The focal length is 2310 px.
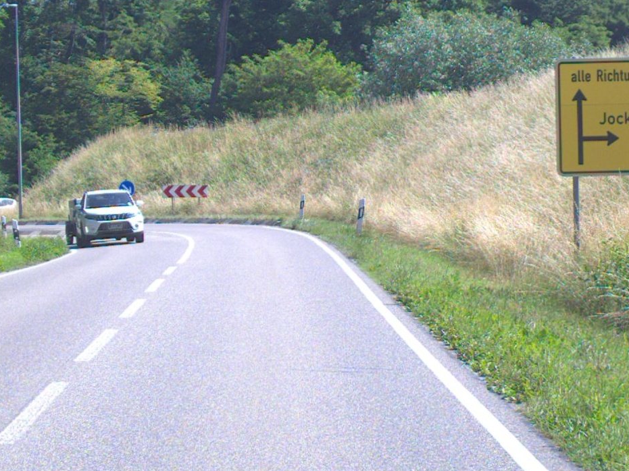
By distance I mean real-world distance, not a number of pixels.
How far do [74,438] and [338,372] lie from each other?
4.72 m

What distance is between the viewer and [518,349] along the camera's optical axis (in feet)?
60.6

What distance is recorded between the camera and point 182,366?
59.6ft

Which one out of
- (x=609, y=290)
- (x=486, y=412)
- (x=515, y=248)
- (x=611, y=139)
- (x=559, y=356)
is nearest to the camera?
(x=486, y=412)

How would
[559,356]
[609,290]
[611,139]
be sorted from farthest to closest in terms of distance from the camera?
[611,139]
[609,290]
[559,356]

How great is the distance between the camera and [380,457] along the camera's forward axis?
1247cm

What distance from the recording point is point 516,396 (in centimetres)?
1583

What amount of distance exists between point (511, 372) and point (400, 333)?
493 cm

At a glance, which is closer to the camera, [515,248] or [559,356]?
[559,356]

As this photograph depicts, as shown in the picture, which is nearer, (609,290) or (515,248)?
(609,290)

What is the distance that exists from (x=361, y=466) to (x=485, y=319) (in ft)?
29.9

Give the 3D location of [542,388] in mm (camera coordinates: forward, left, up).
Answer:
(15566, -1532, -1020)

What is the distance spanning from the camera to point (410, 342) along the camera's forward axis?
20733 millimetres

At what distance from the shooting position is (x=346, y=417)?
566 inches

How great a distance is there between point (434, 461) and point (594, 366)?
162 inches

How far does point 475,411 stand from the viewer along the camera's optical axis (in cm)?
1489

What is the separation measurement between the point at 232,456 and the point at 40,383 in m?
4.38

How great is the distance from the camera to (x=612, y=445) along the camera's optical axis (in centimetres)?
1229

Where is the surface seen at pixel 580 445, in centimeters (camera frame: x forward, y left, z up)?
(1293, -148, -117)

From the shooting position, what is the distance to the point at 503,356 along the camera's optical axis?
1838cm

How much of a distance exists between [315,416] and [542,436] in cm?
167

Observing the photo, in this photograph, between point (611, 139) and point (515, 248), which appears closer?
point (611, 139)

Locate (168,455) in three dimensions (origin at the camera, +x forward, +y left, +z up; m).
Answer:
(12.43, 0.78, -1.18)
